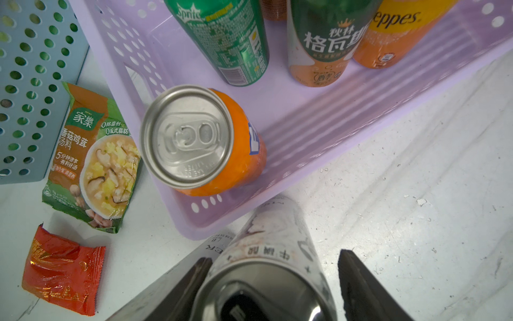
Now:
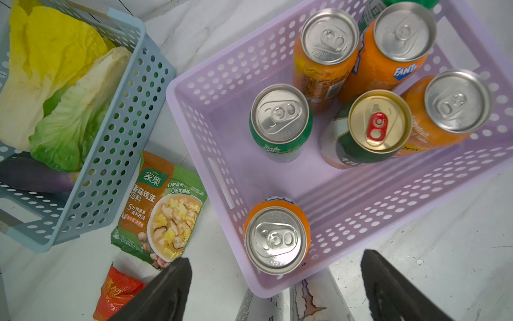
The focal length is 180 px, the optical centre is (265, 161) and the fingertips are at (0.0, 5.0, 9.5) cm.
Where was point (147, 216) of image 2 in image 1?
[80, 165]
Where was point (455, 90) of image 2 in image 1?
out of view
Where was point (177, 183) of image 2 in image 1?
[112, 122]
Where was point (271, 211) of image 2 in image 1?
[178, 99]
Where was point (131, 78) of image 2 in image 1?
out of view
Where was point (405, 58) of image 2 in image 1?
out of view
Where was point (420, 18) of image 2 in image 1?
out of view
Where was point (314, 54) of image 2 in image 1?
out of view
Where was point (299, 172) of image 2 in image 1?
[264, 98]
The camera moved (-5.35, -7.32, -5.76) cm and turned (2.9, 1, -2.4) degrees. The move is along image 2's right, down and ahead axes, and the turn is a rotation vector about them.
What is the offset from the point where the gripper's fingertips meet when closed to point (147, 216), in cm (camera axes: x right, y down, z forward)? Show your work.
Same point in image 1: (80, 165)
Lens distortion: small
Without the rotation = (80, 165) rotated by (-2.9, -1, 2.4) degrees = (73, 166)
Parallax in x = 73 - 147 = -74 px
Pixels from centre = 73 - 265 = -192 px
Depth = (focal length · move right - pixels from centre · move ahead) / parallax = (180 · (-5.35) - (-192) · (-5.76)) / (-74) = (-963 - 1105.92) / (-74) = -2068.92 / (-74) = 28.0 cm
Right of the camera ≈ -18.4 cm
Down from the camera ≈ 8.1 cm
Offset = (right, down, depth) - fingertips = (-18.4, 8.1, 28.0) - (0.0, 5.0, 9.5) = (-18.4, 3.1, 18.5) cm
If I closed now, would that point be between the fingertips? no
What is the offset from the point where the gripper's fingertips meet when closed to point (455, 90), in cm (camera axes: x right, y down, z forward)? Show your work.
Same point in image 1: out of view, so can't triangulate
Estimated depth ≈ 15.4 cm
Right of the camera ≈ 16.3 cm
Down from the camera ≈ -5.7 cm
Offset = (right, down, depth) - fingertips = (16.3, -5.7, 15.4) - (0.0, 5.0, 9.5) = (16.3, -10.7, 5.9) cm
If I closed now, would that point be between the fingertips? no
